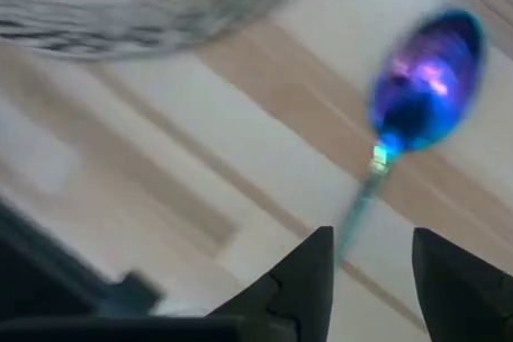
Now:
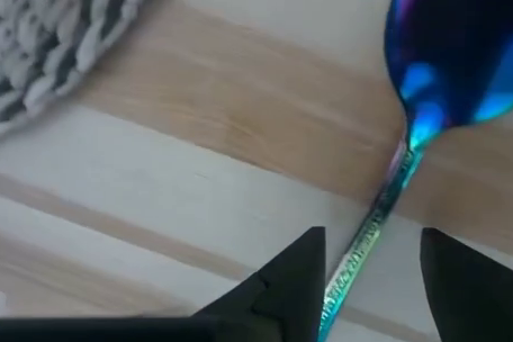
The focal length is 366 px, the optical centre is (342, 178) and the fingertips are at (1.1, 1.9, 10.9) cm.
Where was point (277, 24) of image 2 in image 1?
[319, 48]
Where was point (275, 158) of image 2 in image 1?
[302, 129]
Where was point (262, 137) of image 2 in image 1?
[296, 112]
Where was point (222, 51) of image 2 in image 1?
[286, 53]
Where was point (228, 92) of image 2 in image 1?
[283, 77]
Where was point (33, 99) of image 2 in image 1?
[173, 42]
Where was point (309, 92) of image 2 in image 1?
[327, 92]
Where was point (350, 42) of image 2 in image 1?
[352, 66]
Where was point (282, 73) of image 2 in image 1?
[315, 76]
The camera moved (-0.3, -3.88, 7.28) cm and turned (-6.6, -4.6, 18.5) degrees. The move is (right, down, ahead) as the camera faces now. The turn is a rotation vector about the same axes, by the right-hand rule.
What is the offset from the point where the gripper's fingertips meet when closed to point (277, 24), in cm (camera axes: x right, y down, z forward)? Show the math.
In image 1: (319, 48)
Lens distortion: small
With the camera's turn undone = (319, 48) rotated by (6.6, 4.6, -18.5) degrees = (299, 10)
Parallax in x = 299 - 277 = 22 px
Pixels from centre = 299 - 342 = -43 px
Depth = (focal length × move right - pixels from centre × move ahead) / parallax = (366 × (-0.3) - (-43) × 7.28) / 22 = (-109.8 - (-313.04)) / 22 = 203.24 / 22 = 9.2 cm
Right of the camera = (x - centre x) × depth / focal length = (277 - 342) × 9.2 / 366 = -1.6 cm
Down from the camera = (y - centre y) × depth / focal length = (24 - 178) × 9.2 / 366 = -3.9 cm
Offset = (right, down, depth) - fingertips = (-1.6, -3.9, 9.2) - (1.1, 1.9, 10.9) = (-2.7, -5.8, -1.7) cm
Between the fingers? no
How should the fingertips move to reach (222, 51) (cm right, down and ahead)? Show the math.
In image 1: (286, 53)
Lens distortion: small
With the camera's turn undone = (286, 53) rotated by (6.6, 4.6, -18.5) degrees = (269, 27)
Parallax in x = 269 - 222 = 47 px
Pixels from centre = 269 - 342 = -73 px
Depth = (focal length × move right - pixels from centre × move ahead) / parallax = (366 × (-0.3) - (-73) × 7.28) / 47 = (-109.8 - (-531.44)) / 47 = 421.64 / 47 = 9.0 cm
Right of the camera = (x - centre x) × depth / focal length = (222 - 342) × 9.0 / 366 = -3.0 cm
Down from the camera = (y - centre y) × depth / focal length = (51 - 178) × 9.0 / 366 = -3.1 cm
Offset = (right, down, depth) - fingertips = (-3.0, -3.1, 9.0) - (1.1, 1.9, 10.9) = (-4.1, -5.0, -1.9) cm
Between the fingers? no
